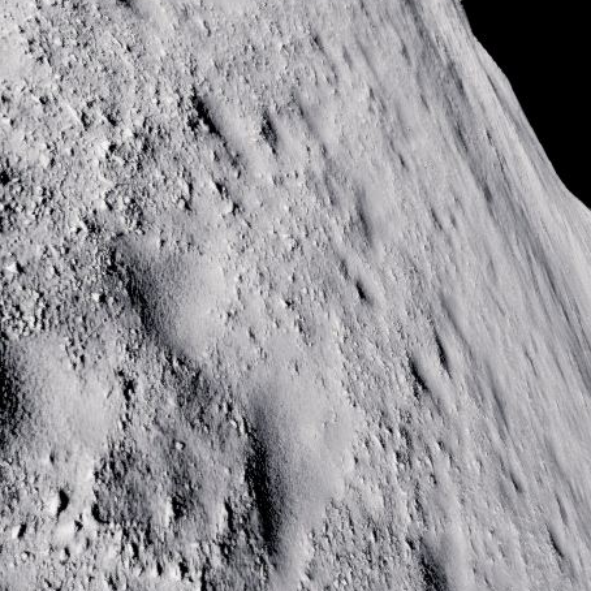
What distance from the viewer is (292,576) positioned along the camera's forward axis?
307 centimetres

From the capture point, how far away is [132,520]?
7.76 ft

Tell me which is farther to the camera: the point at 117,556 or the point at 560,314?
the point at 560,314

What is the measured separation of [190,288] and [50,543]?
183cm

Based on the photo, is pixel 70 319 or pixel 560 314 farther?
pixel 560 314

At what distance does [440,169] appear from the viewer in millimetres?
10148

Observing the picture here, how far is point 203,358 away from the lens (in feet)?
10.4

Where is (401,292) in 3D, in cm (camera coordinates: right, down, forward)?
(153, -7, 623)

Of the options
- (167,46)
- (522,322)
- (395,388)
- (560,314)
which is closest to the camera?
(167,46)

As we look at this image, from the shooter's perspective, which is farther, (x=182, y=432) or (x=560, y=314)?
(x=560, y=314)

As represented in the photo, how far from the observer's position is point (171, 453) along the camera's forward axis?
2694 millimetres

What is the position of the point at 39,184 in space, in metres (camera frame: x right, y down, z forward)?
(-1.72, -0.75, 2.64)

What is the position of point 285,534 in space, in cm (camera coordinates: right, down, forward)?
(-9, 175, 317)

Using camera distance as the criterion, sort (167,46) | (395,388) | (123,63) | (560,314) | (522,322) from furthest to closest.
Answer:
1. (560,314)
2. (522,322)
3. (395,388)
4. (167,46)
5. (123,63)

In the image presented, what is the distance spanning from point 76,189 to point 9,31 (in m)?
1.30

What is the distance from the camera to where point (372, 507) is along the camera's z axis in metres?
4.05

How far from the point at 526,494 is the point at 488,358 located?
7.33ft

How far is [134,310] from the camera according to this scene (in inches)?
113

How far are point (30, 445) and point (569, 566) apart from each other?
8446mm

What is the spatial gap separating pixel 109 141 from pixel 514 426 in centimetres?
791

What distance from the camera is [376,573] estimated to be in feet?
12.3

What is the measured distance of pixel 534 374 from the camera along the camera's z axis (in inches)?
395

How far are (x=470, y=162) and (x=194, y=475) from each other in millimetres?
13067
